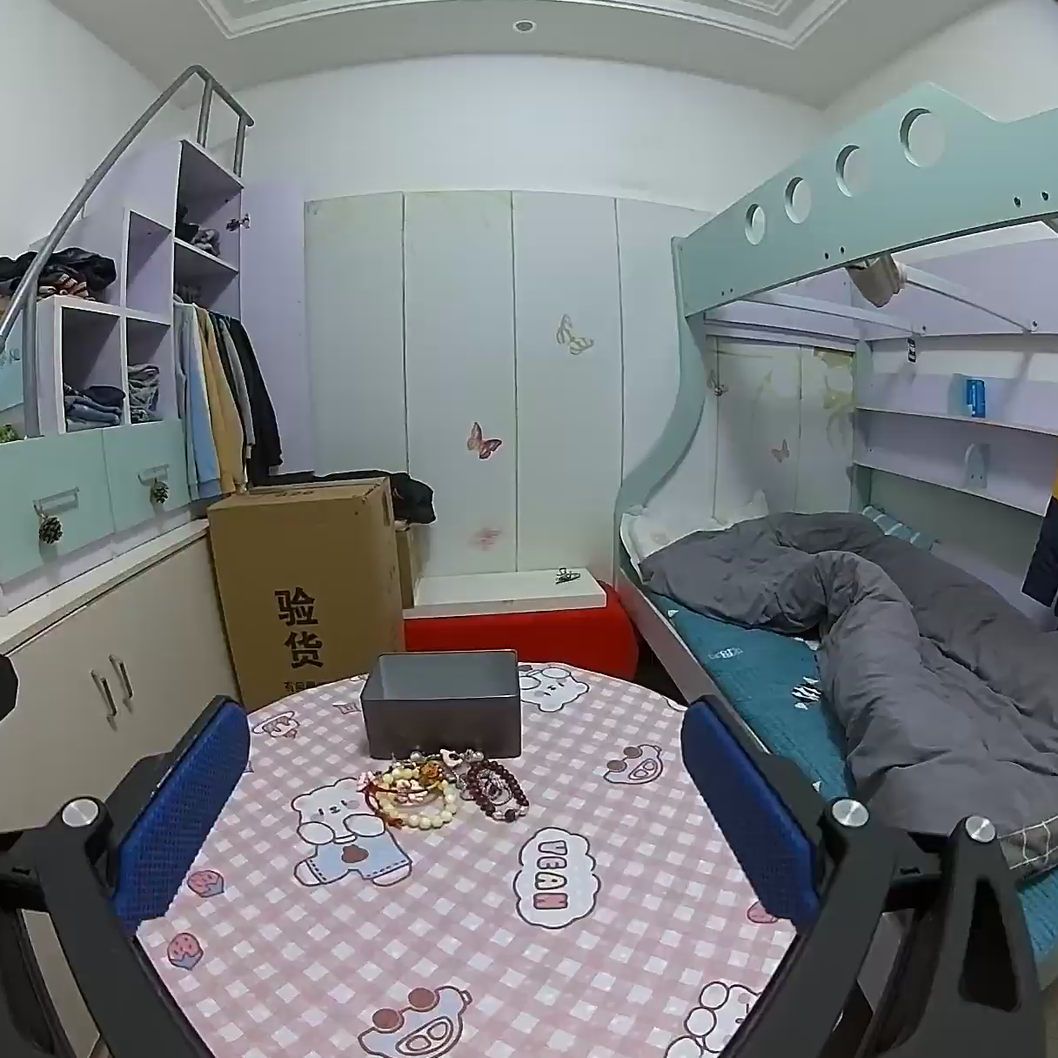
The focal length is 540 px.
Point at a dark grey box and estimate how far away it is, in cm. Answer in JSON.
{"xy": [440, 704], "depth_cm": 45.7}
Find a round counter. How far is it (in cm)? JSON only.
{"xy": [431, 940], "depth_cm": 27.7}
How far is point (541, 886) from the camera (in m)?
0.317
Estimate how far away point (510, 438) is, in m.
1.910
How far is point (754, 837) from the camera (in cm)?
7.1
